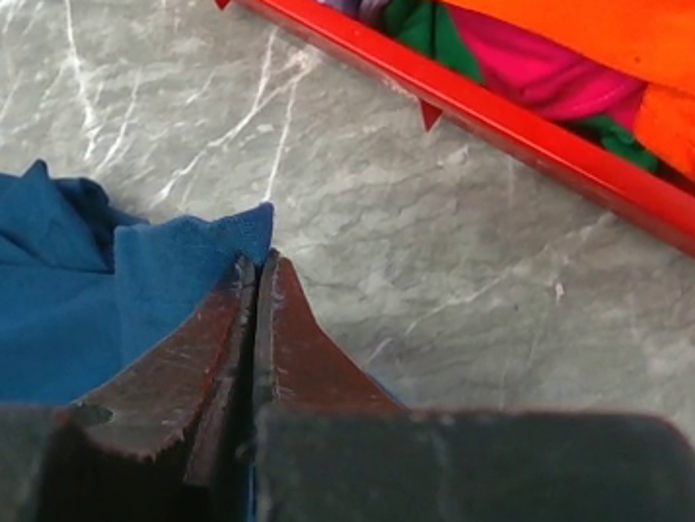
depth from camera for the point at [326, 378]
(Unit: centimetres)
Looks like 8.9 cm.
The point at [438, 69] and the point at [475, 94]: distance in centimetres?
Looks like 1.9 cm.
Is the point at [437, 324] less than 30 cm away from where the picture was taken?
no
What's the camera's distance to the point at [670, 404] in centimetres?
Somewhere near 35.3 cm.
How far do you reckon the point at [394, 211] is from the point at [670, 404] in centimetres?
Around 15.2 cm, point to point.
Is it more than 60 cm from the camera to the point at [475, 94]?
no
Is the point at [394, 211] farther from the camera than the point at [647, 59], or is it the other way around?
The point at [394, 211] sits farther back.
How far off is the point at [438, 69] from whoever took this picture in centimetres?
Roughly 32.2 cm from the viewpoint.
